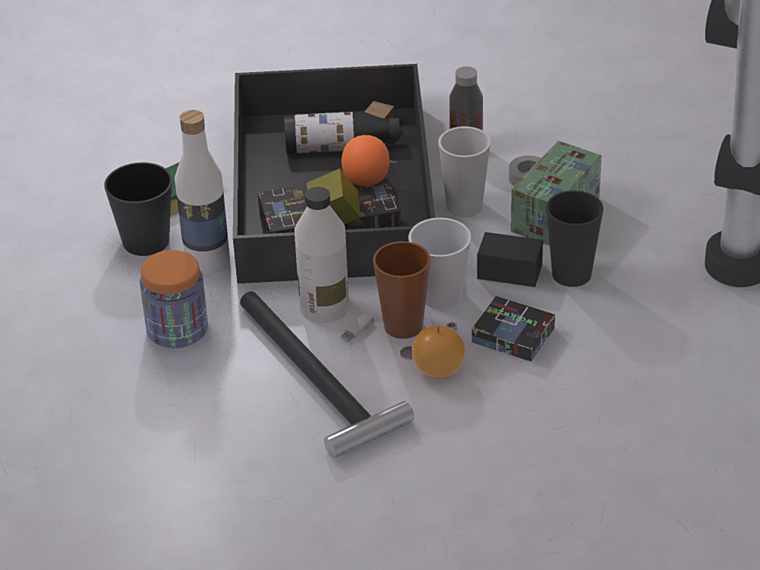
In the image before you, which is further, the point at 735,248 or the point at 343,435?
the point at 735,248

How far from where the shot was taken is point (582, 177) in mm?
2588

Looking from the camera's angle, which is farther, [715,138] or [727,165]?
[715,138]

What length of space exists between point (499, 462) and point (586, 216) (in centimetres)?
39.4

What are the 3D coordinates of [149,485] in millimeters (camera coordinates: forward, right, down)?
(2272, -267, 231)

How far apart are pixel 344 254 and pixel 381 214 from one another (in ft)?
0.54

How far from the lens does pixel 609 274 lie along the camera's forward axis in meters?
2.54

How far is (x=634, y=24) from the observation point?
2998 mm

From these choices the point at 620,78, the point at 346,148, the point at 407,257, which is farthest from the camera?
the point at 620,78

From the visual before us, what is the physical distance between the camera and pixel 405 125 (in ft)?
9.21

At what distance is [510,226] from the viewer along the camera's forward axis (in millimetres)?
2624

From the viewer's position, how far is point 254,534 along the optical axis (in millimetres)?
2208

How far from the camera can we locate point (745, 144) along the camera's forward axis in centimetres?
238.3

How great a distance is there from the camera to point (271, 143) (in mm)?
2781

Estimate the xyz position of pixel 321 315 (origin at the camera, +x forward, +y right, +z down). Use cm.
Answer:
(247.5, -7.3, 3.8)

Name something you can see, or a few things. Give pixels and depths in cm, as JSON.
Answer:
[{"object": "cup", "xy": [402, 286], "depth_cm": 239.0}]

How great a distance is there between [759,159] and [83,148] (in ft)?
3.18

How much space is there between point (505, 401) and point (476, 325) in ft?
0.39
